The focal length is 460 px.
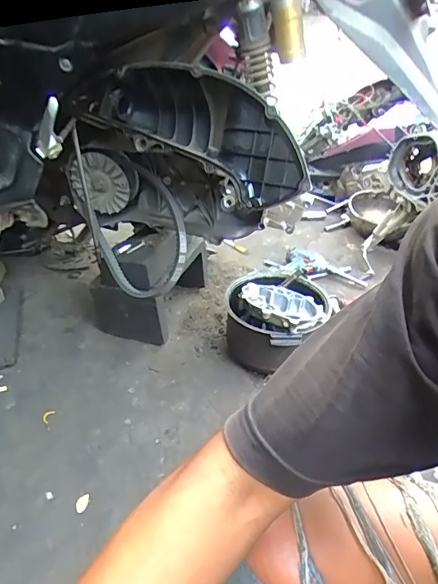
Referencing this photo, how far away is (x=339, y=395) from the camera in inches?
10.78

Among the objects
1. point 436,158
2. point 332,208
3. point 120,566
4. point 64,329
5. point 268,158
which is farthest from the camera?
point 332,208

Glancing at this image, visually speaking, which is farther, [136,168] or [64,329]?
[64,329]

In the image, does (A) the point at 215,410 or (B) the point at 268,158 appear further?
(A) the point at 215,410

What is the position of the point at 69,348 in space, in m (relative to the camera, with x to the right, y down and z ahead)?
(-0.345, 0.131, 1.066)

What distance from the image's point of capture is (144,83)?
0.798 m

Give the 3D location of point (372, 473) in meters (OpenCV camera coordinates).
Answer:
(0.098, 0.116, 0.295)

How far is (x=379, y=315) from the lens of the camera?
0.273 metres

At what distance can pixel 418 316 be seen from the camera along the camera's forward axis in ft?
0.854

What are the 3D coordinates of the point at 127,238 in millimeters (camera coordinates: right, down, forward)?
(-214, -125, 1074)

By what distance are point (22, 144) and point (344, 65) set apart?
115.8cm

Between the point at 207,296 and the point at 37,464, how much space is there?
0.604 meters

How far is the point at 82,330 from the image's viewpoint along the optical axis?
1107 millimetres

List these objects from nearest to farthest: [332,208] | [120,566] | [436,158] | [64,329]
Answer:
[120,566] → [64,329] → [436,158] → [332,208]

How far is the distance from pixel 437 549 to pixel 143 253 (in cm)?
77.6

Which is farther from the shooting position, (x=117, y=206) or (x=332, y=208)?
(x=332, y=208)

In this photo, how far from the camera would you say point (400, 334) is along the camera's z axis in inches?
10.38

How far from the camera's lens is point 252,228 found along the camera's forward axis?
0.946 meters

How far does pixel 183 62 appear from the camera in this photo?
777mm

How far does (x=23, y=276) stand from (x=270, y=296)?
72.6 cm

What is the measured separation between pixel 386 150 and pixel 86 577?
1.676 meters

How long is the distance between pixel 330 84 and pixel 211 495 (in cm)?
161.9

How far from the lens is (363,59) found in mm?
1599
